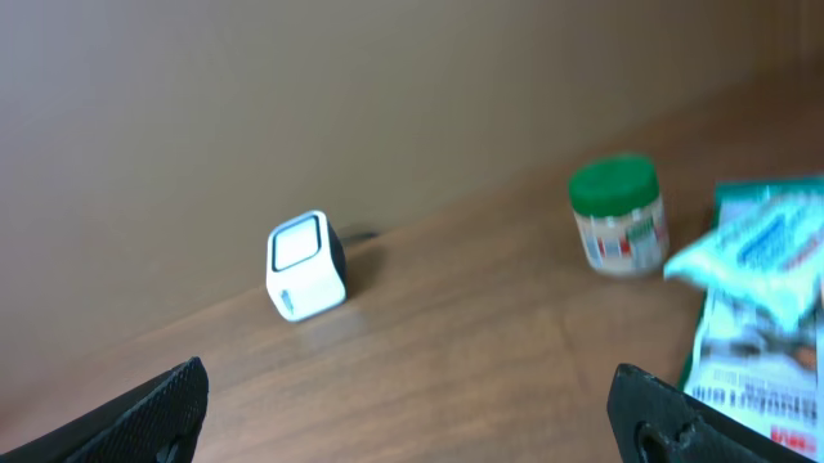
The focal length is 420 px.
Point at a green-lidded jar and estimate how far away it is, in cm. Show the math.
Position in the image: (613, 187)
Opposite edges: (606, 158), (635, 274)
Apparent span = √((635 − 606)² + (274 − 158)²) = 120 px
Real span ≈ 9.9 cm
Depth = focal length × real span / apparent span = 420 × 9.9 / 120 = 34.6 cm
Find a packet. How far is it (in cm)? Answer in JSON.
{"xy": [756, 259], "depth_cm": 26.6}
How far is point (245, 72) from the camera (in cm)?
54.1
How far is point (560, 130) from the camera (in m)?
0.591
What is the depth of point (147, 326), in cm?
70.2
